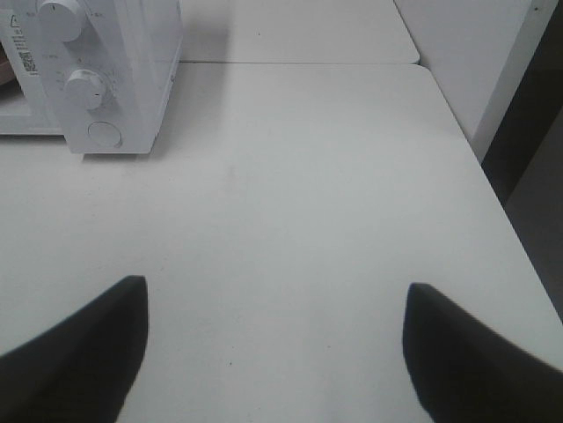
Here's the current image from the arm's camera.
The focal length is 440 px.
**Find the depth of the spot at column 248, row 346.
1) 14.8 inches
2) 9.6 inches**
1)

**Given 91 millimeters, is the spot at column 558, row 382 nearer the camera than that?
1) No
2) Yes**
2)

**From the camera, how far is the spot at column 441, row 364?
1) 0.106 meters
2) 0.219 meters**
1)

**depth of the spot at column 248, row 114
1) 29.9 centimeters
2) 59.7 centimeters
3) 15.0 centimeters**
2)

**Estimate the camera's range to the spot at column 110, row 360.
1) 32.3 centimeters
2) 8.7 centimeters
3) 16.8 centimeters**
2)

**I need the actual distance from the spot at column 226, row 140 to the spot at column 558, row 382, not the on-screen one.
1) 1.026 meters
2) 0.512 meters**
2)

